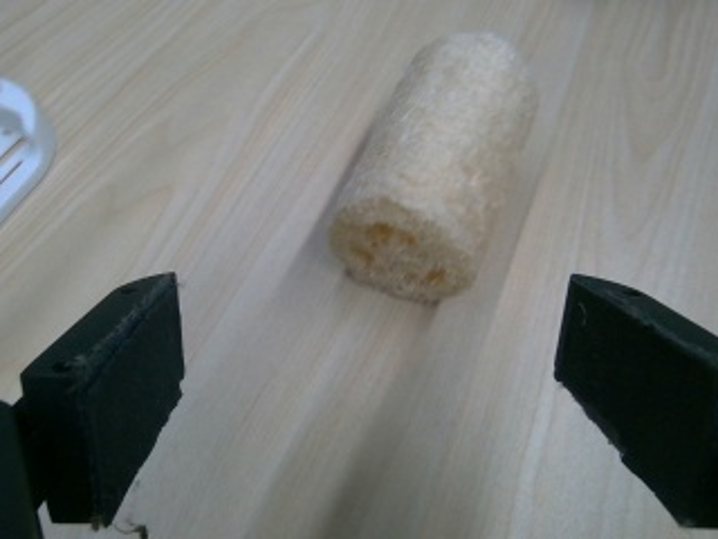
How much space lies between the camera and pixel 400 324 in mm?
165

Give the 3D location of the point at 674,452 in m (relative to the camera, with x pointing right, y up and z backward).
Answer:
(0.045, -0.026, -0.073)

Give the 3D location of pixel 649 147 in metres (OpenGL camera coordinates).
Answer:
(0.121, 0.051, -0.211)

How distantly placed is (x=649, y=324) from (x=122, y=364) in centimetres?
8.0

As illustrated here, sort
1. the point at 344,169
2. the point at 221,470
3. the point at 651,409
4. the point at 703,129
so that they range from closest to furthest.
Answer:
1. the point at 651,409
2. the point at 221,470
3. the point at 344,169
4. the point at 703,129

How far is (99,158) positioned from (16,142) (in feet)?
0.119

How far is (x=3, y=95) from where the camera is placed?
186mm

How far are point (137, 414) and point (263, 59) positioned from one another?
0.643 feet

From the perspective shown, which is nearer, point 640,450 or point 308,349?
point 640,450

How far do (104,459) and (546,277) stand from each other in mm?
153

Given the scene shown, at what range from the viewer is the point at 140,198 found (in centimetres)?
18.4

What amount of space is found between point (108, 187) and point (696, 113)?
252 millimetres

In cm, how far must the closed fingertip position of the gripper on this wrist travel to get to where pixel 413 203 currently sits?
3.3

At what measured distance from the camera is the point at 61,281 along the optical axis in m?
0.165

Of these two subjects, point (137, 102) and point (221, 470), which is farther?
point (137, 102)

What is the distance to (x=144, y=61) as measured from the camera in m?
0.223

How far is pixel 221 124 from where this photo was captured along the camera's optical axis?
206mm

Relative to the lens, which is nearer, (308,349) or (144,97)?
(308,349)

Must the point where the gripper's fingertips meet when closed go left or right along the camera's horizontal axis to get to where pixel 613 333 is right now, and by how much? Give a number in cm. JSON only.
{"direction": "right", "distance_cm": 4.0}

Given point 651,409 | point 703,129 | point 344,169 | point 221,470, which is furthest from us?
point 703,129

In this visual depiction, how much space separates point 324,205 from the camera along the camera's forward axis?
18.8cm

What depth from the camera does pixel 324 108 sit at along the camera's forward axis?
0.700 ft

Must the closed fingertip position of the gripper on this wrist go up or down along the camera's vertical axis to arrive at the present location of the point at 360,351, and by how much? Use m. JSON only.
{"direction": "down", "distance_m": 0.019}

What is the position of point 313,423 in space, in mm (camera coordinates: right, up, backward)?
(-14, -47, -148)

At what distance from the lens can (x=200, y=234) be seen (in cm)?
17.8

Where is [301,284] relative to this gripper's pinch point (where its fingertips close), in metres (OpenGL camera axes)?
(-0.023, 0.002, -0.057)
